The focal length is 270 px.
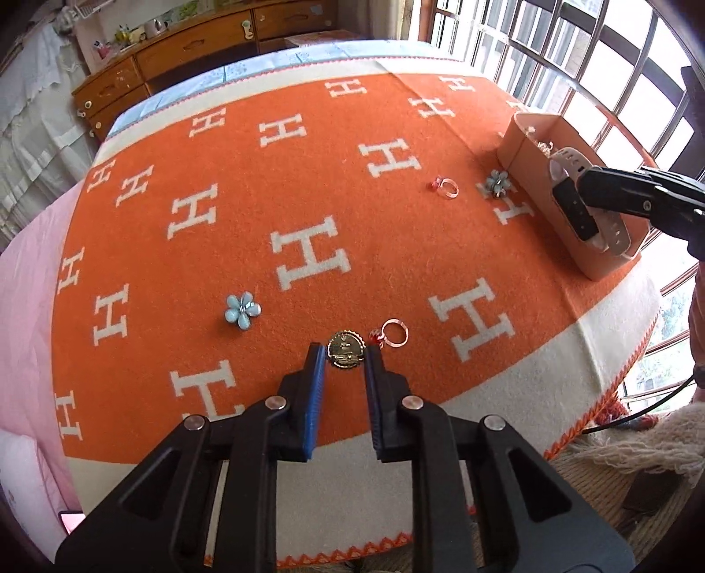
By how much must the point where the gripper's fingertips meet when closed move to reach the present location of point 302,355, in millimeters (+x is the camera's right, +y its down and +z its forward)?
(-25, 11, 21)

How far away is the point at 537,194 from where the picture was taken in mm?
195

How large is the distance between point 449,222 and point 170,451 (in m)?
0.208

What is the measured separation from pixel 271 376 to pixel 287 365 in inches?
0.47

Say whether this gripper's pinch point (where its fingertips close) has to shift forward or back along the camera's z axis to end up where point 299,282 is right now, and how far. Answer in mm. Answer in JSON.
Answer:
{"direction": "forward", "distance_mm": 40}

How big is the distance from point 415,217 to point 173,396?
21.0cm

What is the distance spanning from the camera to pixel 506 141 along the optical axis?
20.5 centimetres

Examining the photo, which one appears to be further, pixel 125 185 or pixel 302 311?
pixel 125 185

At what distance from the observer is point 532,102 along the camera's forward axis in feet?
4.040

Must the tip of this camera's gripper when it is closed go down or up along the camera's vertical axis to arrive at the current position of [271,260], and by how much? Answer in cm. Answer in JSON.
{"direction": "up", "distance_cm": 4.6}

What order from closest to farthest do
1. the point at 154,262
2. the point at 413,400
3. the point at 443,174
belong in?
the point at 413,400 → the point at 154,262 → the point at 443,174

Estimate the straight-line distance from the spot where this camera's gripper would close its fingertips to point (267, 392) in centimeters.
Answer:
5.6

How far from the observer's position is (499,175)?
194mm

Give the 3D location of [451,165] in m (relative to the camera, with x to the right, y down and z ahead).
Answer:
(0.096, -0.102, 0.219)

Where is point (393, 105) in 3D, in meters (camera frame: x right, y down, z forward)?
(0.054, -0.196, 0.262)

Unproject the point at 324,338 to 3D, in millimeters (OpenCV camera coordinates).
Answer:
(-12, 36, 155)

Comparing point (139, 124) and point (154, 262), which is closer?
point (154, 262)

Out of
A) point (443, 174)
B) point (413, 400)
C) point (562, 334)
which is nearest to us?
point (413, 400)

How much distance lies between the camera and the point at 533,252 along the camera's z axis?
0.180m

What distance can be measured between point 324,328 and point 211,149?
219mm

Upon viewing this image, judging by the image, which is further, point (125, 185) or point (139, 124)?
point (139, 124)

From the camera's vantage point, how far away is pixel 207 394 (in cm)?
13.9

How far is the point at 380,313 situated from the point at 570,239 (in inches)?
7.28

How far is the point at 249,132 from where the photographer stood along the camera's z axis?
24.1cm

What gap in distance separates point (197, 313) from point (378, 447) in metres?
0.145

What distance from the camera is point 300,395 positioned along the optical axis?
84 mm

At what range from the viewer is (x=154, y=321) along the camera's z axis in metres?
0.157
